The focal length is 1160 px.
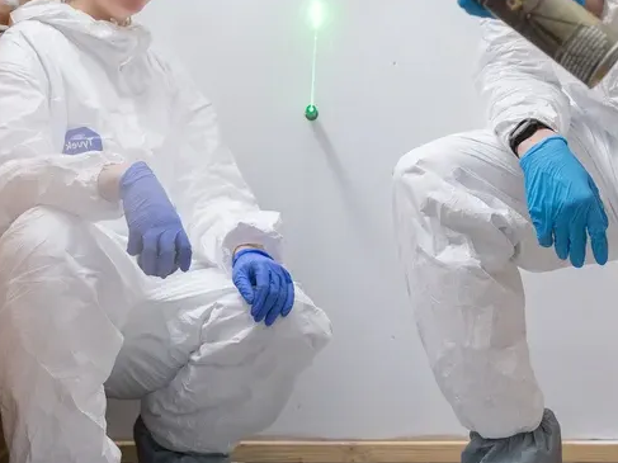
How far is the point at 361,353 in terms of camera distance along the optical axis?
207 centimetres

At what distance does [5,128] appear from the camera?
1.60m

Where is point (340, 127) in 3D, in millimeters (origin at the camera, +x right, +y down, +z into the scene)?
(56, -183, 2036)

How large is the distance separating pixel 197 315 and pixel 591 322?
0.72m

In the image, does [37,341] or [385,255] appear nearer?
[37,341]

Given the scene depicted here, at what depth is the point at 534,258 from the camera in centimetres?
163

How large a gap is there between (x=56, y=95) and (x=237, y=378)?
1.61 feet

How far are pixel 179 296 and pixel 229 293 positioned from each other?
7cm

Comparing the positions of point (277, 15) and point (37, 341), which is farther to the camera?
point (277, 15)

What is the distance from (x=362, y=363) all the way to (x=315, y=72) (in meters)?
0.52

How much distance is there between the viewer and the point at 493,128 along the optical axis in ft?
5.39

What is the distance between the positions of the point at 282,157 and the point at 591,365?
0.66 meters

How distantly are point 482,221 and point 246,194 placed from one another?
0.49 metres

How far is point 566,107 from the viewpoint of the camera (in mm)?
1665

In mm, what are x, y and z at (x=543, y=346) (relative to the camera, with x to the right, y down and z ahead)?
(415, 204, 2039)

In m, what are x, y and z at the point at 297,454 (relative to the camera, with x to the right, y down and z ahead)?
(-0.02, 0.39, 2.07)

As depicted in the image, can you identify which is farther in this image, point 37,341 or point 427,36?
point 427,36

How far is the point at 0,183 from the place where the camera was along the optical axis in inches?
62.0

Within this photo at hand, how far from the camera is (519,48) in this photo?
1709 millimetres

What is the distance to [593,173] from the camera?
163cm

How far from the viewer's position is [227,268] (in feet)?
6.00
